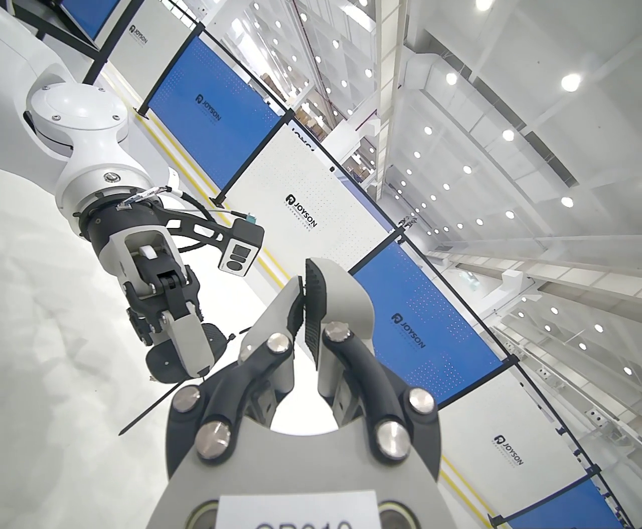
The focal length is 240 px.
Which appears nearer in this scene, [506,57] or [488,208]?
[506,57]

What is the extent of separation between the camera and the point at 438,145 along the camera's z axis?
203.39 inches

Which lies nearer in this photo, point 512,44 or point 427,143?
point 512,44

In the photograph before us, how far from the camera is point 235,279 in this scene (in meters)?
0.60

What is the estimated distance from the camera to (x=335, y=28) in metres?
4.43

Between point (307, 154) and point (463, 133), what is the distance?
4.37m

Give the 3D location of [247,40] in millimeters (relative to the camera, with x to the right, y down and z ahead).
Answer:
(-1570, -5378, 5646)

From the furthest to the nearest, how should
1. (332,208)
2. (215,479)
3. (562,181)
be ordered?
(562,181), (332,208), (215,479)

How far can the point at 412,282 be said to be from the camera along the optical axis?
1557 mm

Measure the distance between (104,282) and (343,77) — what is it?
22.102 feet

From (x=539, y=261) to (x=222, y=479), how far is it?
6478 mm

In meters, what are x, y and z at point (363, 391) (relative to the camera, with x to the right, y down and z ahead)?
(0.016, 0.041, 0.077)

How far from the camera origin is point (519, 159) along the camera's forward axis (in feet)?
12.62

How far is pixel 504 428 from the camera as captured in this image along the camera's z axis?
204.8 cm

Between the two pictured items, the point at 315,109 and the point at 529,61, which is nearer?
the point at 529,61

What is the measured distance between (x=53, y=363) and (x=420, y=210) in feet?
26.20

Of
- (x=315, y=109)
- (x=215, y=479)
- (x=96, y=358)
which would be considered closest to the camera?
(x=215, y=479)

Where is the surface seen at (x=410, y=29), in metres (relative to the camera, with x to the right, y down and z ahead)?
(1.648, -3.928, 3.840)

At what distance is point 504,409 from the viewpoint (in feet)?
6.66

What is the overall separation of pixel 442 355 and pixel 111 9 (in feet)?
11.29

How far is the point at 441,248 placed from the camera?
7.43m

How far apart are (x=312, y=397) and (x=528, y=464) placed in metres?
2.90

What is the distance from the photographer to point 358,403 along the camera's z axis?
79mm
